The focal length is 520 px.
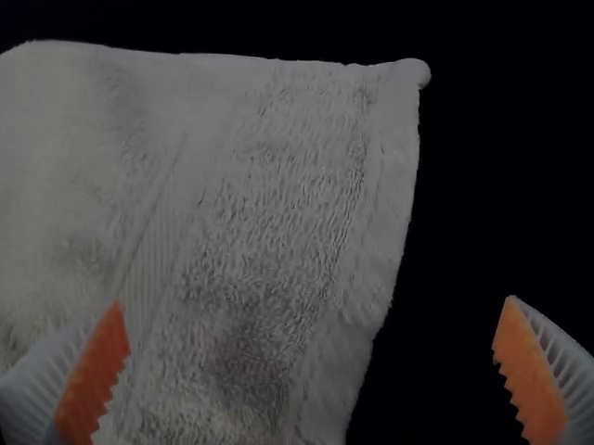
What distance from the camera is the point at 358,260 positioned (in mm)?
143

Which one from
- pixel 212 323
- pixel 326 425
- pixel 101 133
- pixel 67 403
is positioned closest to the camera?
pixel 67 403

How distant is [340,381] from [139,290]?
70mm

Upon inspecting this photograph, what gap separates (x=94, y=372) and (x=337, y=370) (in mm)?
62

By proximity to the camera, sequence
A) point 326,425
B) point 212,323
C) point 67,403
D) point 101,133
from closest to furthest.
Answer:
1. point 67,403
2. point 326,425
3. point 212,323
4. point 101,133

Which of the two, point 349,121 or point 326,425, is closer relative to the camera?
point 326,425

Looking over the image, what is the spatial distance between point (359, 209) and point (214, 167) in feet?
0.17

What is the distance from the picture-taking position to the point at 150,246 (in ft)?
0.52

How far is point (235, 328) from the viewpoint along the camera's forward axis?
0.14 metres

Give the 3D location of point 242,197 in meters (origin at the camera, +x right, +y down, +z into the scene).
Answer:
(-0.019, -0.011, 0.159)

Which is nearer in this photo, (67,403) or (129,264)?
(67,403)

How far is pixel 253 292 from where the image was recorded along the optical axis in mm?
147

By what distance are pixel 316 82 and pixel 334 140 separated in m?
0.03

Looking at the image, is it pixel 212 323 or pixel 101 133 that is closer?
pixel 212 323

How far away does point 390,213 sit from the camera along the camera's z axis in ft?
0.48

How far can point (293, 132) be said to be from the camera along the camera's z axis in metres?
0.16

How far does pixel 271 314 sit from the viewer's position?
0.468ft

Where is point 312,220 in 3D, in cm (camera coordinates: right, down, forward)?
(0.2, -0.3, 15.0)

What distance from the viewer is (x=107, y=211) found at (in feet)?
0.55

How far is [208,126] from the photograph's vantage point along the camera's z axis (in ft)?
0.57

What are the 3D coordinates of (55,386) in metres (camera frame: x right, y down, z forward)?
(-0.053, 0.033, 0.092)

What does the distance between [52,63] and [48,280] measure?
105 millimetres

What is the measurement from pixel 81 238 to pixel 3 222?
0.05 m
